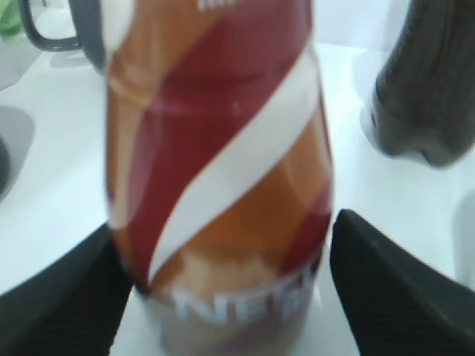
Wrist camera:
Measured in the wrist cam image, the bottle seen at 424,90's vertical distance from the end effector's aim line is 3.6 centimetres up.
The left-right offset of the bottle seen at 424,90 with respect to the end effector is 8.4 centimetres right.
